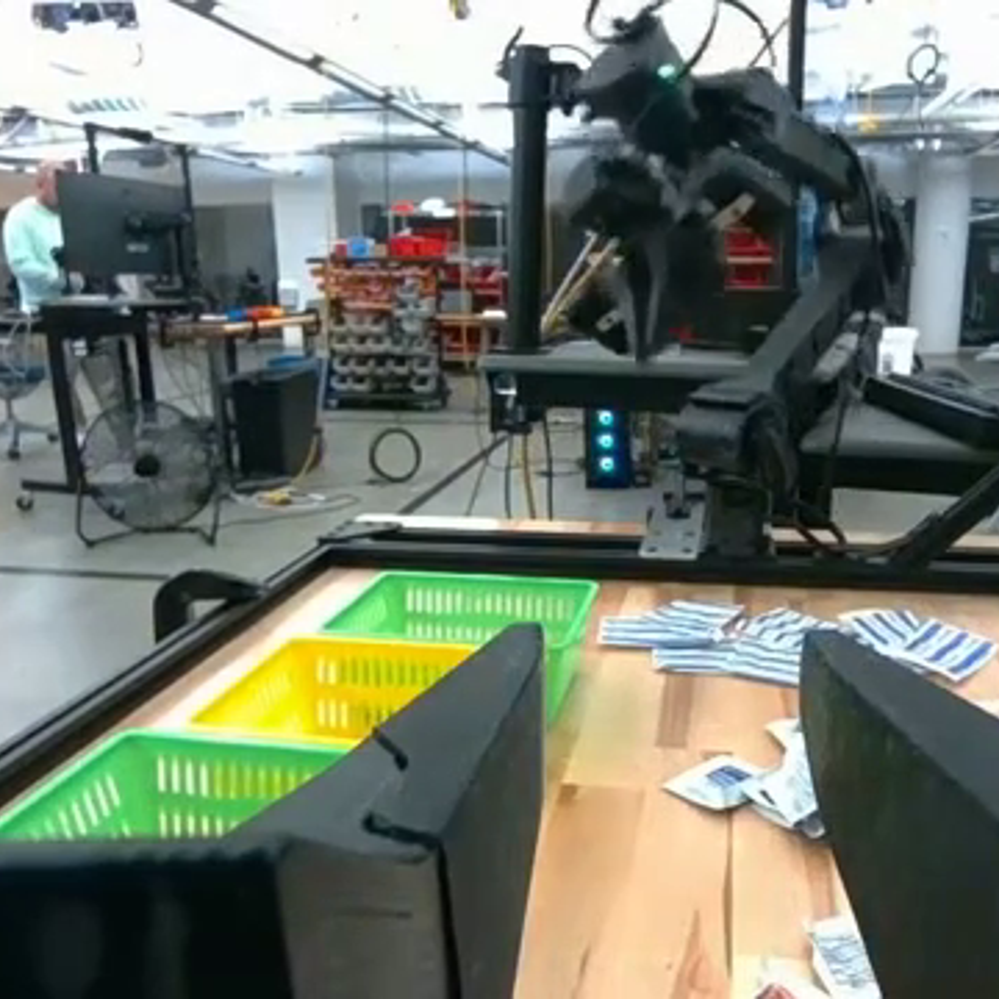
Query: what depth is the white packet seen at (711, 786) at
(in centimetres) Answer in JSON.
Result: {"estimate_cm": 44.3}
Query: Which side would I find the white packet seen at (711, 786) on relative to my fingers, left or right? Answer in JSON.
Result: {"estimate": "right"}
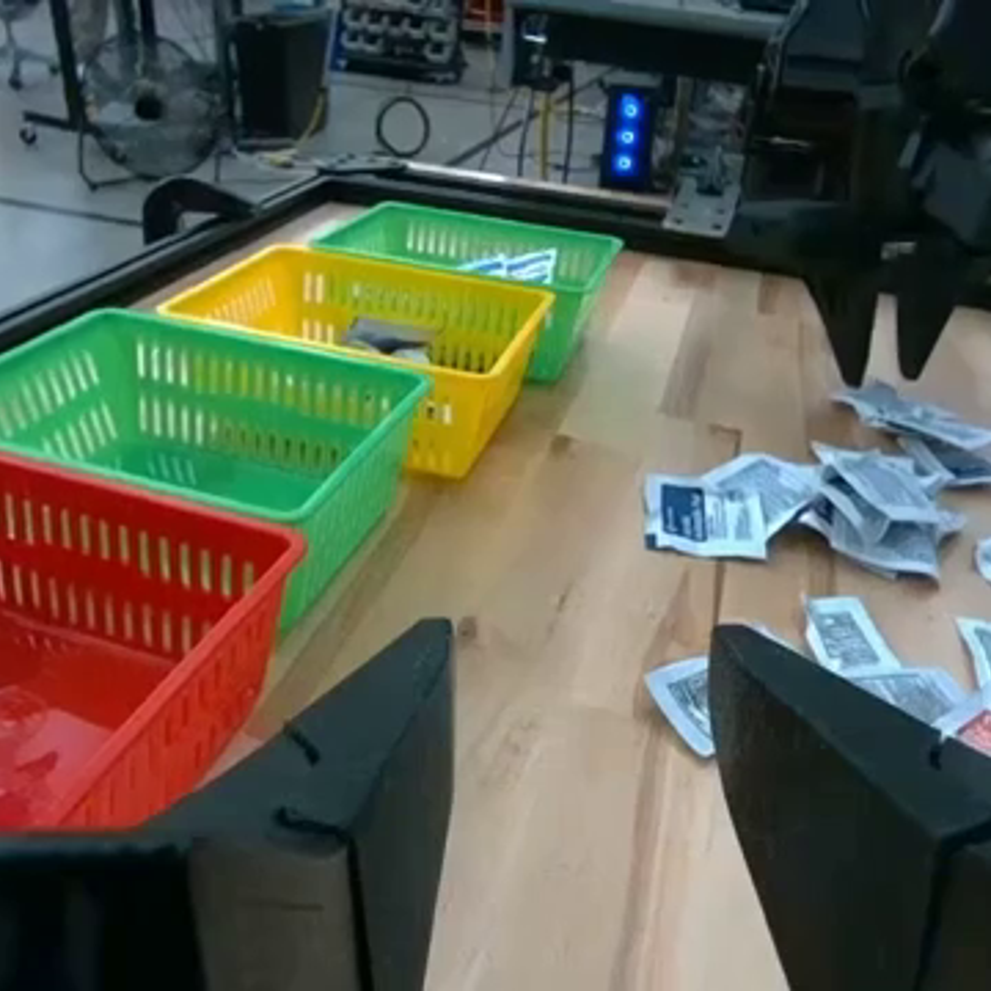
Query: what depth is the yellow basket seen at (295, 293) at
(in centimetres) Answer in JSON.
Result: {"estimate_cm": 48.3}
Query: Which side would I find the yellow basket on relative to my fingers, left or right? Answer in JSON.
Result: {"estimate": "left"}
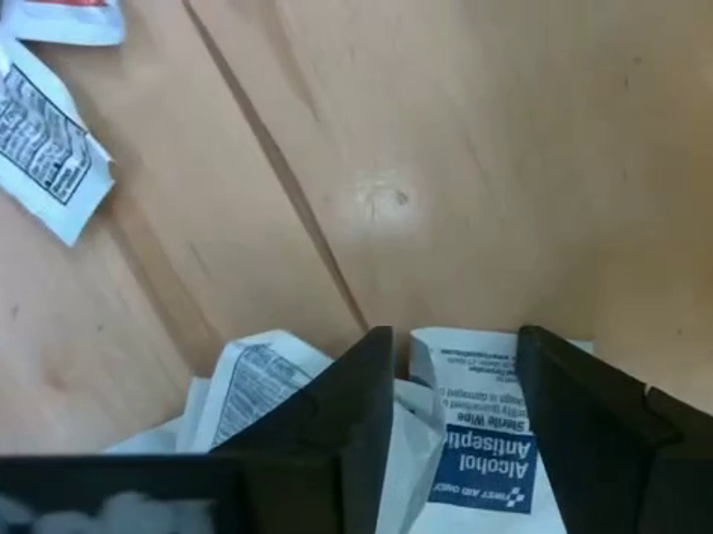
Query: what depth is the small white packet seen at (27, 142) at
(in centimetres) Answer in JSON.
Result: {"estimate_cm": 11.1}
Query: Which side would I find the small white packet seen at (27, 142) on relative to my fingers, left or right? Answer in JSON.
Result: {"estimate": "left"}
